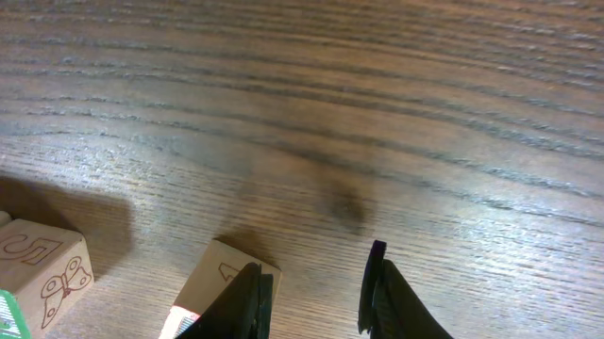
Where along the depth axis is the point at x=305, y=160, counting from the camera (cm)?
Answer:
about 9.6 cm
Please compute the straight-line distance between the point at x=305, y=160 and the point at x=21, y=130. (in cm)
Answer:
about 9.9 cm
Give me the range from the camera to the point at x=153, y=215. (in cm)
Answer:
about 11.4 cm
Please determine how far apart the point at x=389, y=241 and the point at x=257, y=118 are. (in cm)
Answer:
about 6.1 cm
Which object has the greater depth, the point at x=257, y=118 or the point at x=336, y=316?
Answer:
the point at x=336, y=316
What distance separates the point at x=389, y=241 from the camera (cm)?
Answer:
about 10.6 cm
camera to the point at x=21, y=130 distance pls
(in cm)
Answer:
about 10.5 cm
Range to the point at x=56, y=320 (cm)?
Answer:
about 11.7 cm
